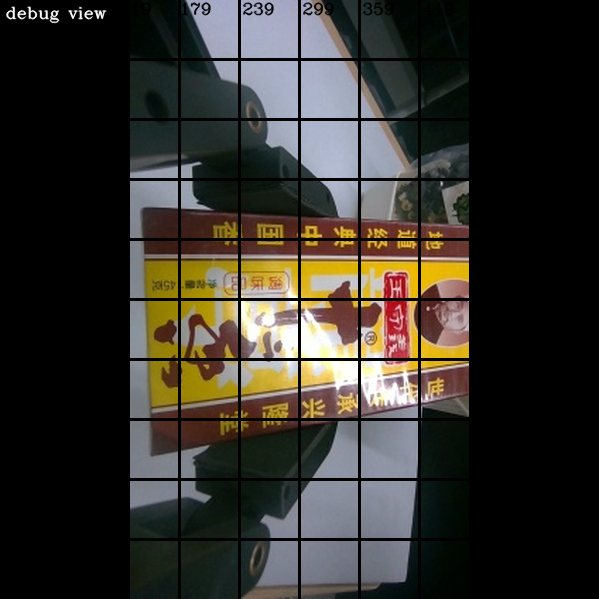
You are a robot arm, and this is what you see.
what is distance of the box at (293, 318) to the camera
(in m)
About 0.077 meters.
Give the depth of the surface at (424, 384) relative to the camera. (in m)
About 0.090 meters.
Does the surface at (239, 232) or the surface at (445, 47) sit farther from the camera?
The surface at (445, 47).
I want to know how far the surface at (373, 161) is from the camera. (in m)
About 0.397 meters.
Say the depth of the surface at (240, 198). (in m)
About 0.067 meters.
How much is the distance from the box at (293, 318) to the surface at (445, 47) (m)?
About 1.830 meters.
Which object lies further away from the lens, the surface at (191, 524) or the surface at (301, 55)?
The surface at (301, 55).
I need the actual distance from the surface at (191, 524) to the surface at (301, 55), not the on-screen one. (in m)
About 0.382 meters.
